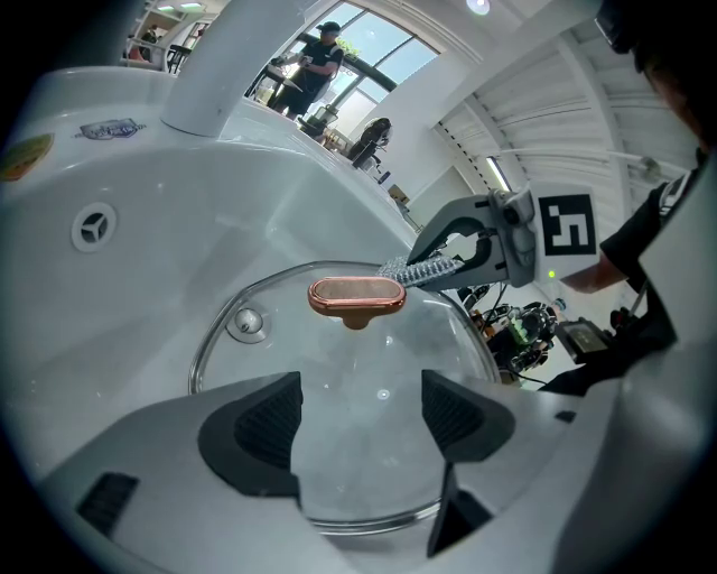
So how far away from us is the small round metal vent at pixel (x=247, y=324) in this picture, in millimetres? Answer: Roughly 198 mm.
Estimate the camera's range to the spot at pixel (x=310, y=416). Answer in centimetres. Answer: Roughly 16.9 cm.
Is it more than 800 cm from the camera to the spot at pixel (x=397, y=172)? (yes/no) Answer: No.
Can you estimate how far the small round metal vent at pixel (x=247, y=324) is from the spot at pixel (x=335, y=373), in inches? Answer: Roughly 5.6 in.
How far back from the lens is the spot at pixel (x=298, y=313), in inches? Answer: Roughly 10.1 in.
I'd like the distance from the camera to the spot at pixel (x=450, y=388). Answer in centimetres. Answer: Roughly 6.4 cm.
